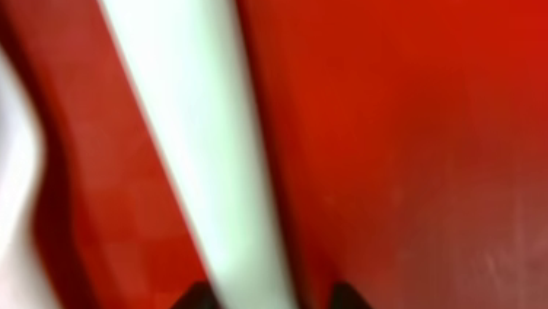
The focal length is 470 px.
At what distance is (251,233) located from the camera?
89mm

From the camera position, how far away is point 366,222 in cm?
9.3

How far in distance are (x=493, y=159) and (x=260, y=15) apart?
0.168 ft

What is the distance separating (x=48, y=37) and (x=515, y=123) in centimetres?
8.6

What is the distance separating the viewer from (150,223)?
94 millimetres

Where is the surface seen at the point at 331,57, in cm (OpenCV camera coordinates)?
(1.0, -1.8, 8.5)

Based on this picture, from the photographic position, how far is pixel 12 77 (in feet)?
0.28

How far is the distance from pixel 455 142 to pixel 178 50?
53 millimetres

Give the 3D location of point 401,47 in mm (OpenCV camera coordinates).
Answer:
(23, -19, 84)

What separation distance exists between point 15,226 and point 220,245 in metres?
0.04

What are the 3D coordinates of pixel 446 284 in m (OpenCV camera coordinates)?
(0.035, 0.026, 0.096)

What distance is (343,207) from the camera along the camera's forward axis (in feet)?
0.30

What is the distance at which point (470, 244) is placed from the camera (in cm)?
9.3

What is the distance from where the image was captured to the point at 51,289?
0.316 ft

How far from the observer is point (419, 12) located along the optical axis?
83 mm

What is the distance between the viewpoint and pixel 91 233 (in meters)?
0.10

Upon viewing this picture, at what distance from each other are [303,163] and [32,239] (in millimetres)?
55
